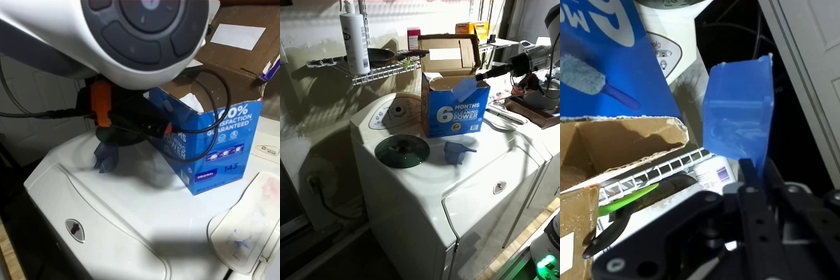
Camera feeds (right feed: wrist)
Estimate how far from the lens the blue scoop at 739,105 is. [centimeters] 15.6 cm
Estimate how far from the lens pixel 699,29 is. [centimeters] 243.5 cm
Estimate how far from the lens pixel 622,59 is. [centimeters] 27.1 cm
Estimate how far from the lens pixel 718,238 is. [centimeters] 12.3 cm
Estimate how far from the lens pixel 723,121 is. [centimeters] 16.4 cm
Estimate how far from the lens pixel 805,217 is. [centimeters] 9.9 cm
